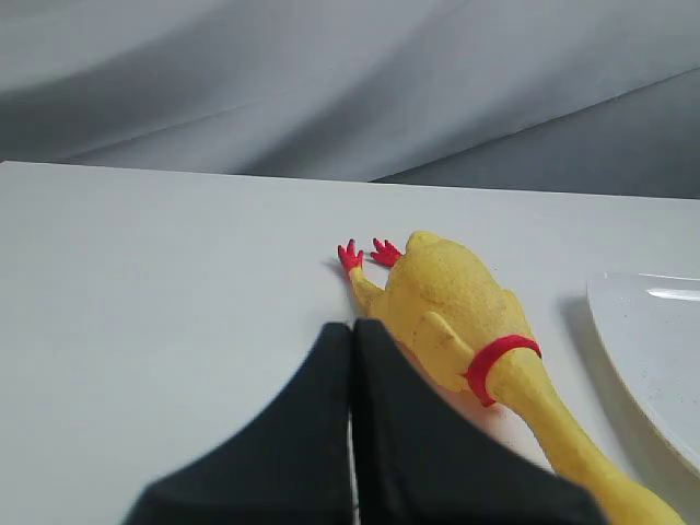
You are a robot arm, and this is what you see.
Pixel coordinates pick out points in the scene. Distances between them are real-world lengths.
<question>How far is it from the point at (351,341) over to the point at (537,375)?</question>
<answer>8.0 in.</answer>
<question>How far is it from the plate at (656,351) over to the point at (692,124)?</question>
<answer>22.0 in.</answer>
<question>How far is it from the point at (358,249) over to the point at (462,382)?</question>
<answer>9.6 in.</answer>
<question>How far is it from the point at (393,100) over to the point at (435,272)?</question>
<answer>22.3 in.</answer>
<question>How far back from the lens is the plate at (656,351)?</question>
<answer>16.1 in.</answer>
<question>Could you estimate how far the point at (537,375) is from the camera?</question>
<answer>10.9 in.</answer>
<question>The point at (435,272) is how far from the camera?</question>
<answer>13.3 in.</answer>
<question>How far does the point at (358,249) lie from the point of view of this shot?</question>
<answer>21.0 in.</answer>
